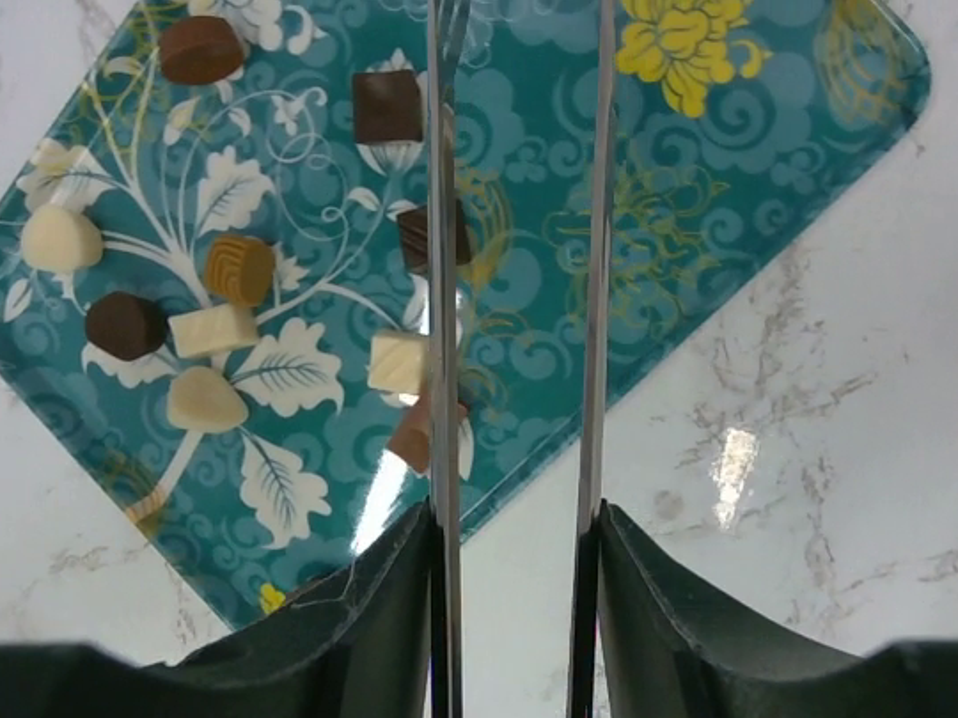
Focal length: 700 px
Please report the left/right offset of the dark chocolate near <126, 325> from the gripper. (Unit: millimeters)
176 millimeters left
Along the gripper's forward direction, how far do the fingertips have left to the tray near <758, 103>? (Unit: millimeters)
approx. 183 millimeters
distance left right from fingers to the tray? (Unit: millimeters)
93 millimeters right
